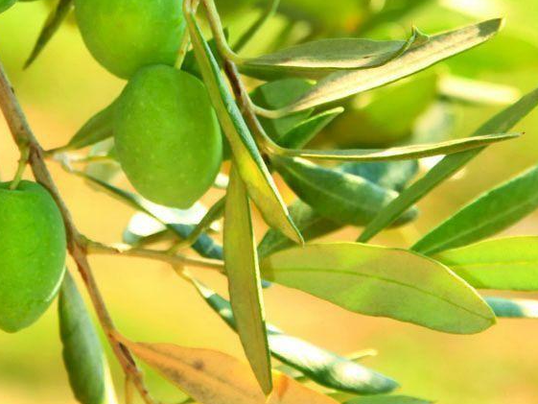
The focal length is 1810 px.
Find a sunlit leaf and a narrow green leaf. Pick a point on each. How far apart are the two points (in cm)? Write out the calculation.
Sunlit leaf: at (382, 285), depth: about 33.0 cm
Narrow green leaf: at (394, 65), depth: about 32.0 cm
Offset across the image: about 4.1 cm
Depth offset = 33.0 - 32.0 = 1.0 cm
Distance = sqrt(offset across the image^2 + depth offset^2) = sqrt(4.1^2 + 1.0^2) = 4.2 cm
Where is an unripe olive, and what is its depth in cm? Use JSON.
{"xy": [11, 254], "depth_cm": 32.8}
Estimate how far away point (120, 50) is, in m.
0.332
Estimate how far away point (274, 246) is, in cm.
34.4
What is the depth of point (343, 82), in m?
0.326
